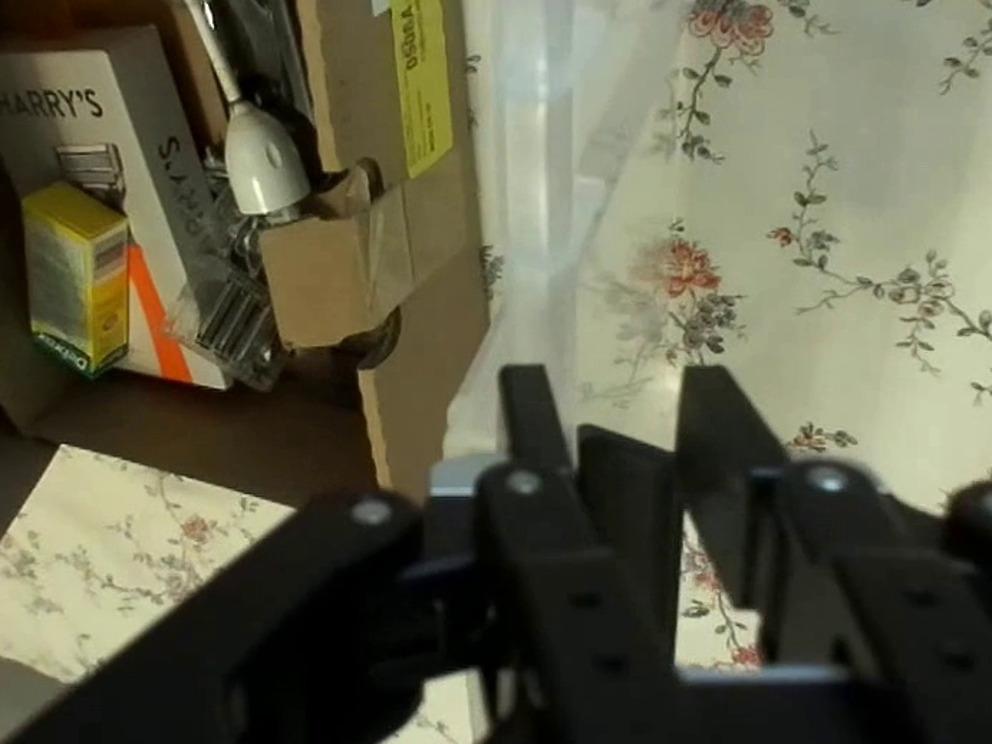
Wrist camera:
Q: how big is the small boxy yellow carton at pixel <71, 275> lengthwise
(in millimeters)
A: 106 mm
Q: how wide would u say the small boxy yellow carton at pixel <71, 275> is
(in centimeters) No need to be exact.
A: 5 cm
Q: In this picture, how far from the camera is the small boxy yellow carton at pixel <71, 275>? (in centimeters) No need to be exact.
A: 54 cm
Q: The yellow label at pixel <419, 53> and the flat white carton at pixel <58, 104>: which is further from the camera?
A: The flat white carton
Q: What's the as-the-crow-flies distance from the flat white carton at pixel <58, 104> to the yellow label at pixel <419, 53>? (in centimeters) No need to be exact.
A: 20 cm
